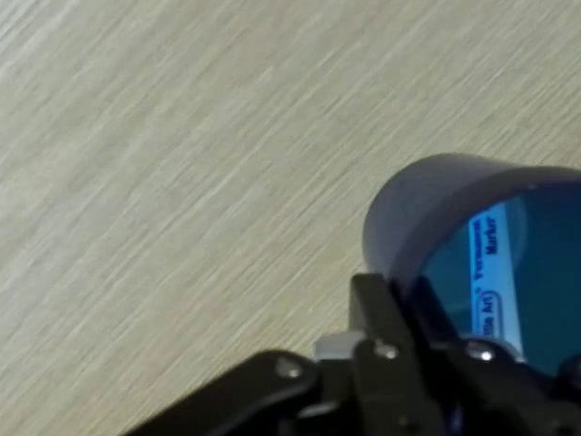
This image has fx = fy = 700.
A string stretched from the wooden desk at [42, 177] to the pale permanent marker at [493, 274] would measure 208 mm.
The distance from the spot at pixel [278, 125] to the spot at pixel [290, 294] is 81 mm.
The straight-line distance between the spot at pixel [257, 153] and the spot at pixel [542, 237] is 149 mm.
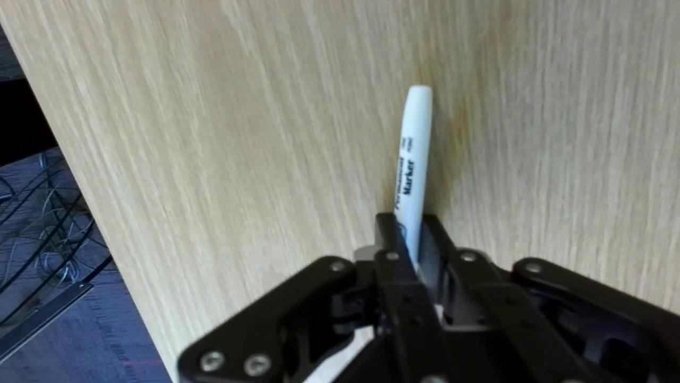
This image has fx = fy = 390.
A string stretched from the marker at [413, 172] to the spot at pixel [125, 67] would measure 129 mm.
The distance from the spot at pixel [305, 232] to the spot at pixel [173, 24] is 105 mm.
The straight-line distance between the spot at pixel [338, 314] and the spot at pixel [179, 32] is 126 mm.
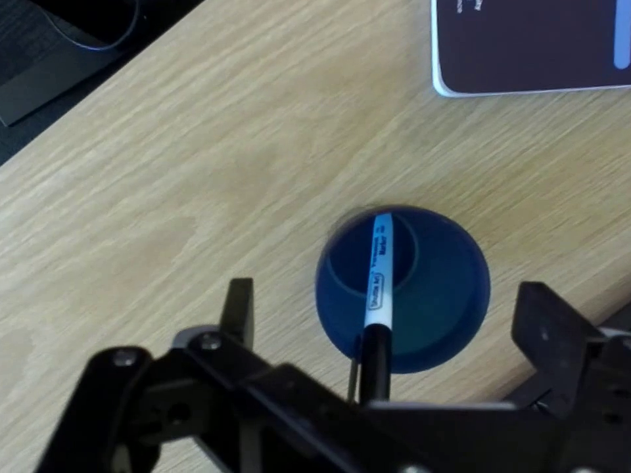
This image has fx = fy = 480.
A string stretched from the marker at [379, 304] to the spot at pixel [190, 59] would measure 173 mm.
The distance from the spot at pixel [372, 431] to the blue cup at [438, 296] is 165 mm.
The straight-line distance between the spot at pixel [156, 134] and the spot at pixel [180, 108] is 21 mm.
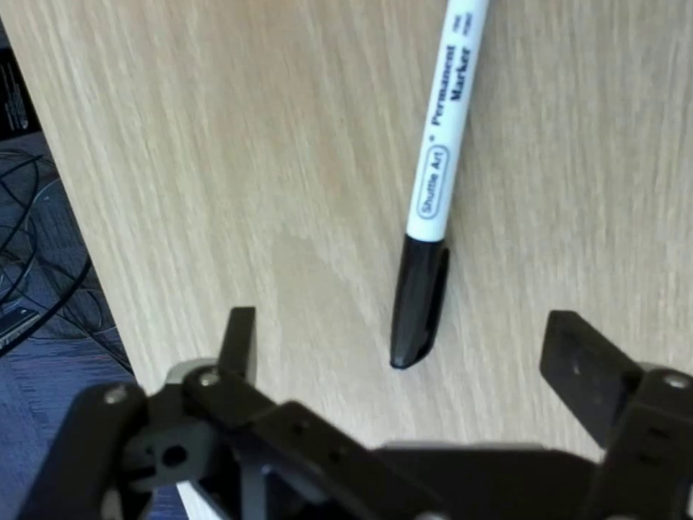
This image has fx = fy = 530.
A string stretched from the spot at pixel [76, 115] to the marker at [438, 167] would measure 135 mm.
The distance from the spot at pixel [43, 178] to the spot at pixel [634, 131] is 1074 mm.
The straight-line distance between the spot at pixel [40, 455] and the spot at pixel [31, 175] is 793 mm.
